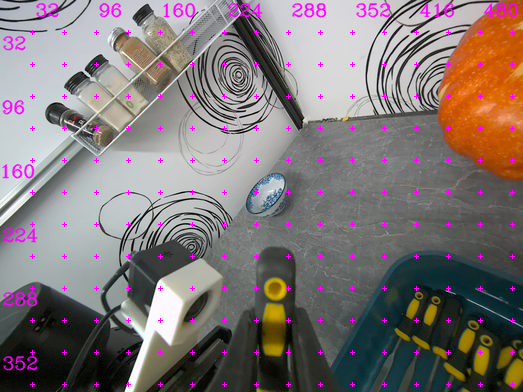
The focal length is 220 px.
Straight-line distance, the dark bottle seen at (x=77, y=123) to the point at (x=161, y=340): 48 centimeters.
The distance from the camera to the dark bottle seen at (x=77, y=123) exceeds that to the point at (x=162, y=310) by 33 centimeters.
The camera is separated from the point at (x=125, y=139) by 55 centimeters.
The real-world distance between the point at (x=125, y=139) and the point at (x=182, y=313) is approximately 56 centimeters.
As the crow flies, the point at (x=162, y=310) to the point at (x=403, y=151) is 47 centimeters.
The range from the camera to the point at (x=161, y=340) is 13 centimeters.
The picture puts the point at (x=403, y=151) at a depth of 42 centimeters.
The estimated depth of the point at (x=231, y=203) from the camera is 72 centimeters.
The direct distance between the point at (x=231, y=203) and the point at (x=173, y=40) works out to 42 centimeters.
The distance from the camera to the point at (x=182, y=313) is 11 centimeters.
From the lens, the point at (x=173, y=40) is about 47 centimeters away.
